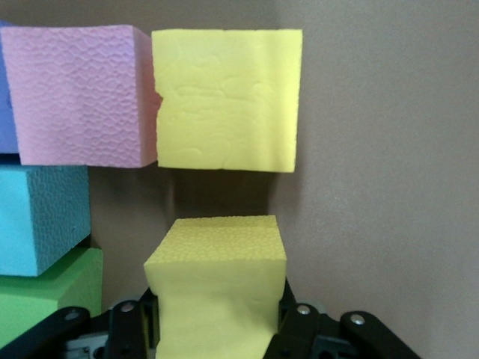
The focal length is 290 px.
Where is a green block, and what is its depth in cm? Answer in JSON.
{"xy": [49, 295], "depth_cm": 16.3}
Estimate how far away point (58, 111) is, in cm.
12.7
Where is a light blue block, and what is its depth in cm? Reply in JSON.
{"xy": [41, 217], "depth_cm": 15.5}
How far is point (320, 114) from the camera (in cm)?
17.5
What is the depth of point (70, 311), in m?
0.108
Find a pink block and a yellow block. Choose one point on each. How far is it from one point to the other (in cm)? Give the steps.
Pink block: pixel (78, 95), depth ≈ 12.5 cm
Yellow block: pixel (216, 284), depth ≈ 11.9 cm
Difference in the image plane ≈ 10.0 cm
Depth difference = 12.5 - 11.9 = 0.6 cm
Total distance = √(difference in the image plane² + depth difference²) = √(10.0² + 0.6²) = 10.0 cm
